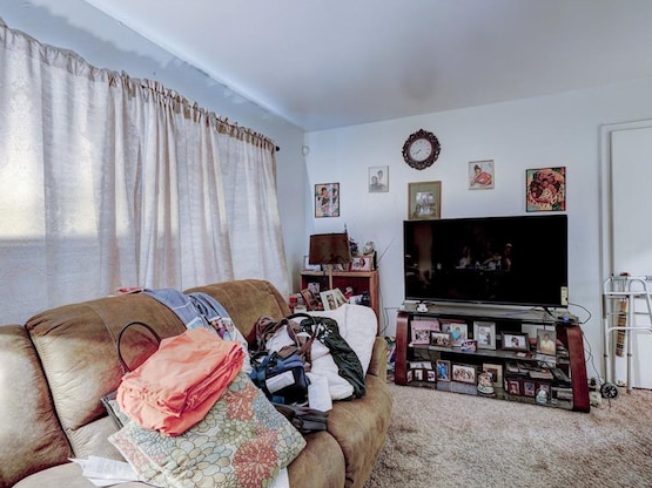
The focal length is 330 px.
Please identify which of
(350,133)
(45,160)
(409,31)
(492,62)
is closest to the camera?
(45,160)

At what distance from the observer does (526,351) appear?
97.7 inches

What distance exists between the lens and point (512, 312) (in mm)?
2595

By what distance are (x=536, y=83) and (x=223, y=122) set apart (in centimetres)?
241

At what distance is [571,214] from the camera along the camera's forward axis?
2.70 metres

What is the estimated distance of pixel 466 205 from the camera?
3.02 m

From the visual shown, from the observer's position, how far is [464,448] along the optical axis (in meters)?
1.85

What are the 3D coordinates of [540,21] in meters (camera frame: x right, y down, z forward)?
(1.19, -1.23, 1.82)

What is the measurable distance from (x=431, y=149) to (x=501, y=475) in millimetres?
2550

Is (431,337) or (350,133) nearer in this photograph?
(431,337)

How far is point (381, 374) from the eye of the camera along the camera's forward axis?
1.78 m

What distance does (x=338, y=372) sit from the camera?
1.55m

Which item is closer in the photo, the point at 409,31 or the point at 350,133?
the point at 409,31

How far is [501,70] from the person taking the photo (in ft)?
7.75

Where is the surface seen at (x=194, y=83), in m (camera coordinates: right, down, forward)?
(-0.88, -1.07, 2.26)

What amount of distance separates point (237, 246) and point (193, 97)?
1067 mm

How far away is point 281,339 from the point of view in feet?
5.58

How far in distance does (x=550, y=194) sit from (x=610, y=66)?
3.15 feet

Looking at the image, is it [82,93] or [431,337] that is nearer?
[82,93]

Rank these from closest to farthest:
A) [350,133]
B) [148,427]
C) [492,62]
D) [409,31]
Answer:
[148,427]
[409,31]
[492,62]
[350,133]

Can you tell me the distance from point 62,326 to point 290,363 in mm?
811

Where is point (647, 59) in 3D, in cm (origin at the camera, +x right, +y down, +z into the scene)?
(220, -126, 222)

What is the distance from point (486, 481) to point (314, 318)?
3.77 ft
